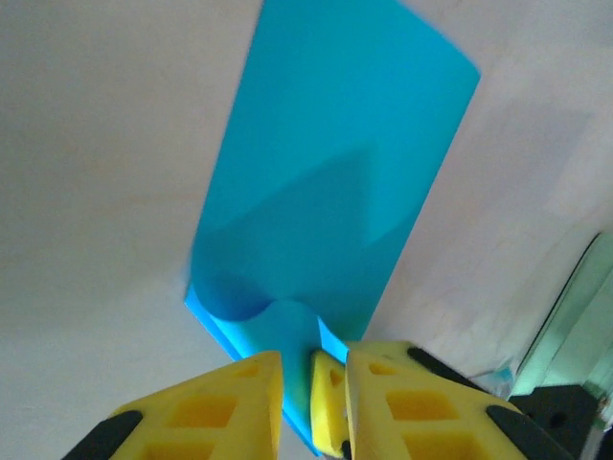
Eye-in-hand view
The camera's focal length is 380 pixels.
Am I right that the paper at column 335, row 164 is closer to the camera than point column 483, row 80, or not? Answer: Yes.
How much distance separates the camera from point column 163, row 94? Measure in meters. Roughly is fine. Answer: Roughly 0.08 meters.
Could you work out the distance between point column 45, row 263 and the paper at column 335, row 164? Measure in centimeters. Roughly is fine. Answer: Roughly 8 centimeters.
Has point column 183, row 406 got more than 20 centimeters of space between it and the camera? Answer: No.
